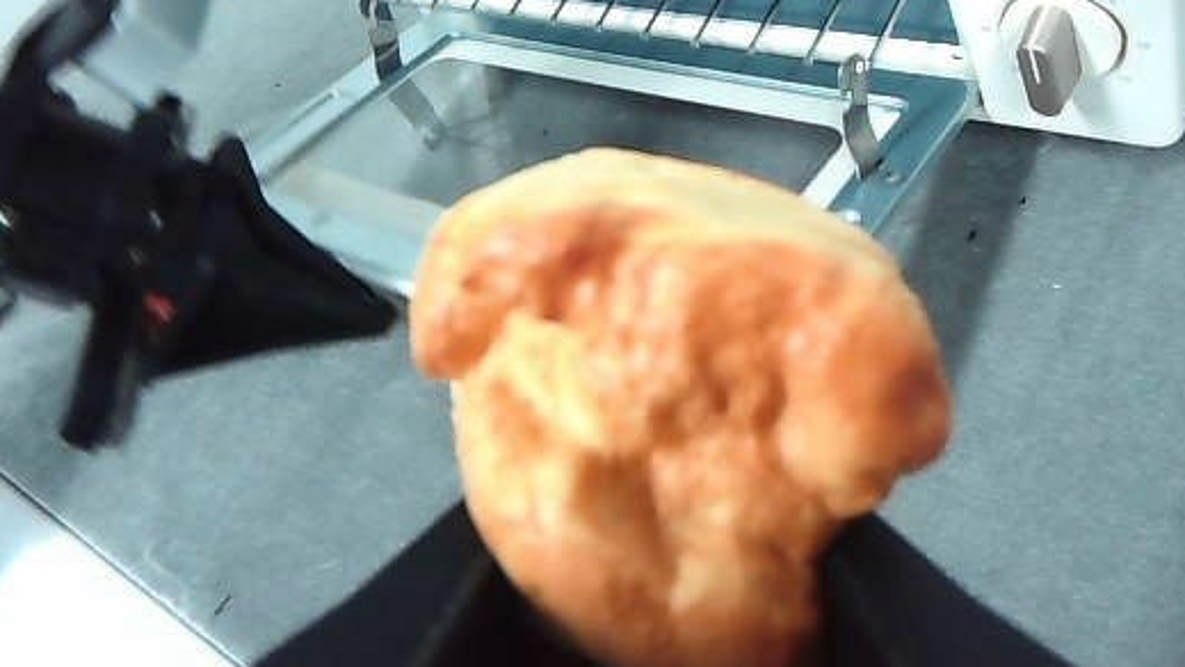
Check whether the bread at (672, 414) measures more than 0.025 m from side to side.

Yep

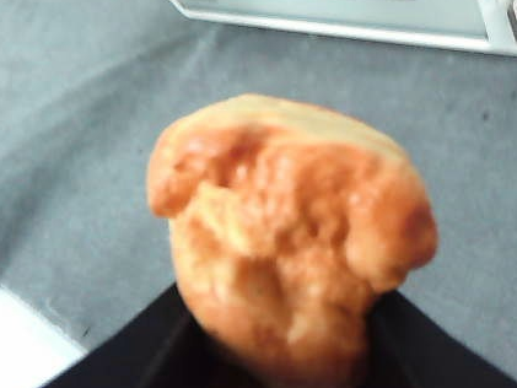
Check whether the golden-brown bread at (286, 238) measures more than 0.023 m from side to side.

Yep

